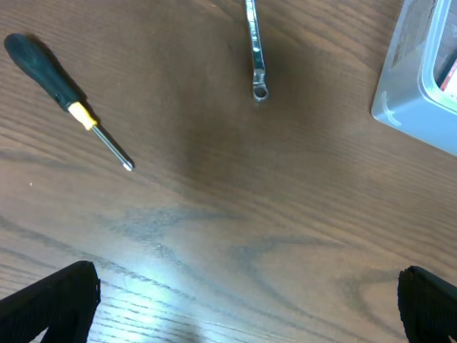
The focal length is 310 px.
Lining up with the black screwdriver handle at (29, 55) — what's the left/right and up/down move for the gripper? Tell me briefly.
Move 18.4 centimeters left and 4.6 centimeters up to align with the black screwdriver handle at (29, 55).
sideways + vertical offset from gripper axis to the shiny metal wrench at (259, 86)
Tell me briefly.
Just 1.0 centimeters right and 1.5 centimeters up.
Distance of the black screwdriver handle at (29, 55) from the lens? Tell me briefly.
It's roughly 25.6 centimeters from the lens.
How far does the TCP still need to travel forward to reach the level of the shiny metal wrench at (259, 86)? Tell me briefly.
23.3 centimeters from the fingertips.
